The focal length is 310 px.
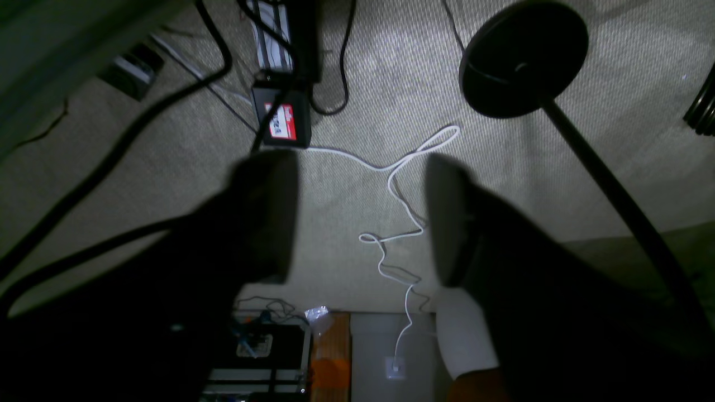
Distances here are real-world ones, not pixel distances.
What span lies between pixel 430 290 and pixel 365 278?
0.282 meters

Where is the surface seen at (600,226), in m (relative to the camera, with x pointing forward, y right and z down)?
(0.912, 0.727, 0.077)

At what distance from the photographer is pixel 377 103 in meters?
0.610

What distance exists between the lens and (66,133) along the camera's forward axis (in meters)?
0.683

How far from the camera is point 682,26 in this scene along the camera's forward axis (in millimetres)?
501

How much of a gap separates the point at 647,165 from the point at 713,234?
0.522 m

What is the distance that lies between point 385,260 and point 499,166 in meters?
0.498

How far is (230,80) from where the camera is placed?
22.79 inches

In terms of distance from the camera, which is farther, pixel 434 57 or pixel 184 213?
pixel 184 213

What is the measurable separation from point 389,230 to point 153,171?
0.651 meters

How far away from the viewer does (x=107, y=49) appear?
13.8 cm

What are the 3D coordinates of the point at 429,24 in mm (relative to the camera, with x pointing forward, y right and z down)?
(503, 117, -292)

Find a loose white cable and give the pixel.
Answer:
(403, 236)

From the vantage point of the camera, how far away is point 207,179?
78.7 cm

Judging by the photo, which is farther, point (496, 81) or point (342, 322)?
point (342, 322)

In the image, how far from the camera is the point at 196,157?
2.389ft

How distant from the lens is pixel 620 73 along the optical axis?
0.561m

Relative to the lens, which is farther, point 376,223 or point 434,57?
point 376,223
